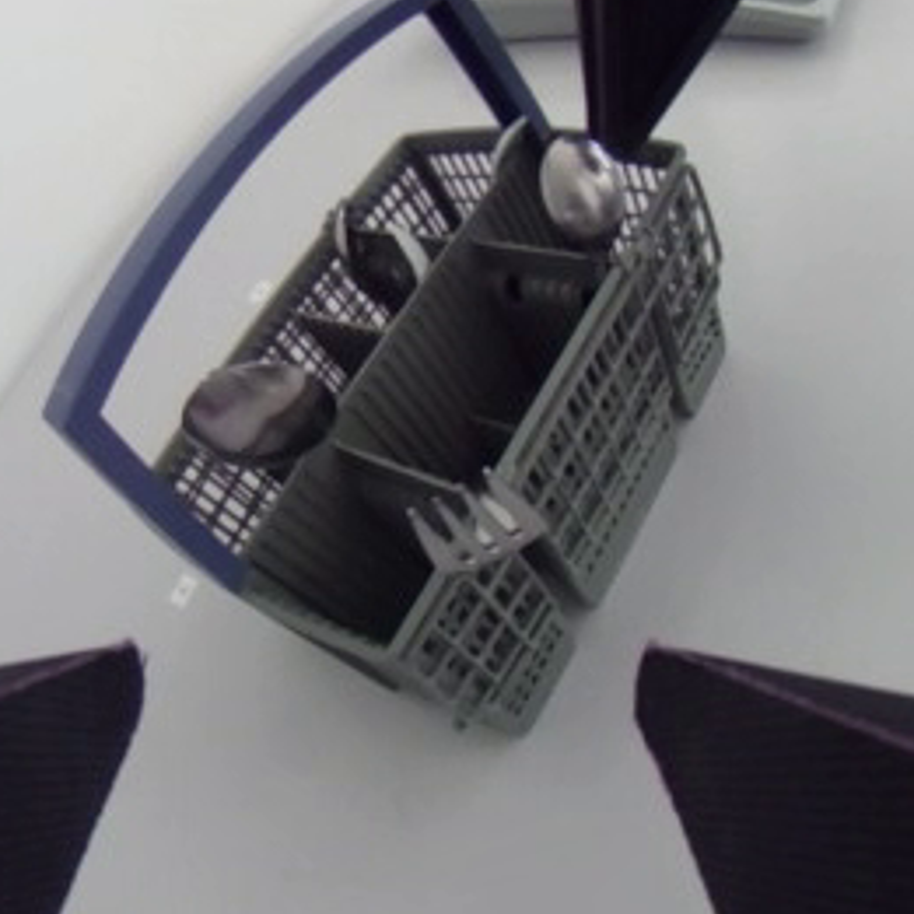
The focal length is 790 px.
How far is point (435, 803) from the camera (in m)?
0.31
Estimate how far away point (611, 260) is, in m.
0.27
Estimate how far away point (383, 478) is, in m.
0.28
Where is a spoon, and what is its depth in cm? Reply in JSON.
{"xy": [264, 407], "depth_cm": 23.3}
